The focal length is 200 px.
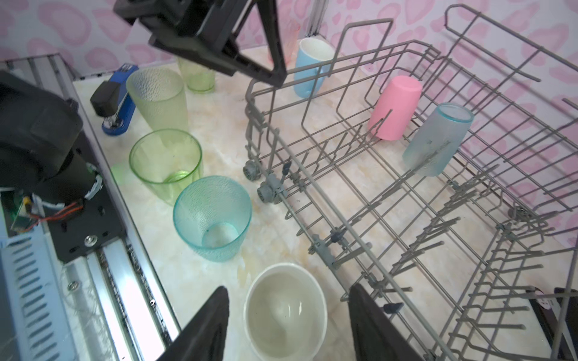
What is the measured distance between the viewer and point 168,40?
0.436ft

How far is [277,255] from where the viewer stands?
319mm

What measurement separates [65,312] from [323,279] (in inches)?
12.78

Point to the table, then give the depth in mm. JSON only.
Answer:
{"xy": [225, 140], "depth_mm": 404}

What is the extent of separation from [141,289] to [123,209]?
11.6 cm

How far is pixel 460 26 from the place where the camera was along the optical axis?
1.579ft

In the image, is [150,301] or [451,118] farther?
[451,118]

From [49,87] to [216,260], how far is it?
0.45 meters

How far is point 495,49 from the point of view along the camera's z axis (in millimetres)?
454

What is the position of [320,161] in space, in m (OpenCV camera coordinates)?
(0.069, -0.040, 0.429)

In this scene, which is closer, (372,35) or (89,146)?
(89,146)

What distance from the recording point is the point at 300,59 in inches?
17.95

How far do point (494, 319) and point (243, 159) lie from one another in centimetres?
50.5

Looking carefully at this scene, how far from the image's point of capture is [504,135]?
485 mm

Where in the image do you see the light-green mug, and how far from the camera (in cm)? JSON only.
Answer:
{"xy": [284, 312], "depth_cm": 28.2}

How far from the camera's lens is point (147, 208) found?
311mm

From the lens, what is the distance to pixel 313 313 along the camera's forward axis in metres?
0.21

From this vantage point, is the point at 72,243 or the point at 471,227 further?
the point at 471,227

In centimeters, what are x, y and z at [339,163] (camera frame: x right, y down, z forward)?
(11.3, -3.8, 44.0)
